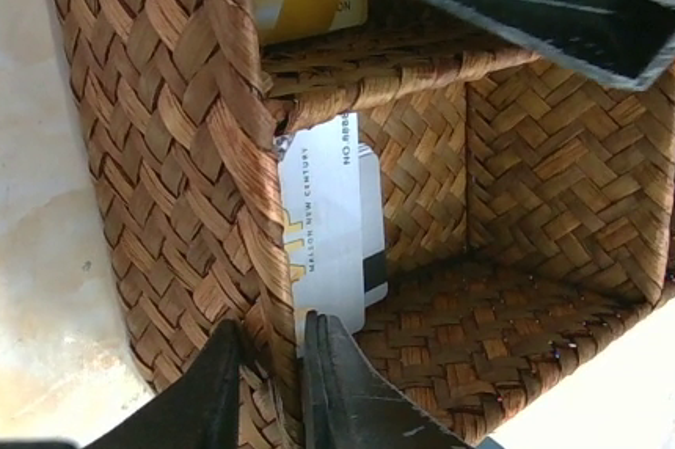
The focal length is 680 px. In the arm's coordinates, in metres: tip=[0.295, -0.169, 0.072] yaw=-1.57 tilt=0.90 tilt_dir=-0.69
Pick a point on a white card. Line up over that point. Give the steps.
White card: at (319, 162)
Going straight down, the gripper lands at: (154, 276)
Gap right in the image ≈ 0.042 m
Gap up in the image ≈ 0.032 m
Image right, in the arm's axes = (cos(yaw), sin(yaw)) = (cos(-1.57), sin(-1.57)) = (0.001, -1.000)
Image up, in the arm's axes = (-sin(yaw), cos(yaw)) = (1.000, 0.001)
Move = gap right × image right + gap up × image up = 0.042 × (0.001, -1.000) + 0.032 × (1.000, 0.001) = (0.032, -0.042) m
Goal = tip + move = (0.295, -0.169) + (0.032, -0.042) = (0.327, -0.211) m
Distance to move = √(0.032² + (-0.042)²) = 0.053 m
Lined up to begin with (within 0.02 m)? 0.053 ≥ 0.02, so no
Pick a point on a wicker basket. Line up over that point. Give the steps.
Wicker basket: at (573, 190)
Going straight down, the gripper lands at: (154, 276)
Gap right in the image ≈ 0.135 m
Gap up in the image ≈ 0.019 m
Image right, in the arm's axes = (cos(yaw), sin(yaw)) = (cos(-1.57), sin(-1.57)) = (0.001, -1.000)
Image up, in the arm's axes = (-sin(yaw), cos(yaw)) = (1.000, 0.001)
Move = gap right × image right + gap up × image up = 0.135 × (0.001, -1.000) + 0.019 × (1.000, 0.001) = (0.019, -0.135) m
Goal = tip + move = (0.295, -0.169) + (0.019, -0.135) = (0.314, -0.304) m
Distance to move = √(0.019² + (-0.135)²) = 0.136 m
Lined up to begin with (within 0.02 m)? 0.136 ≥ 0.02, so no
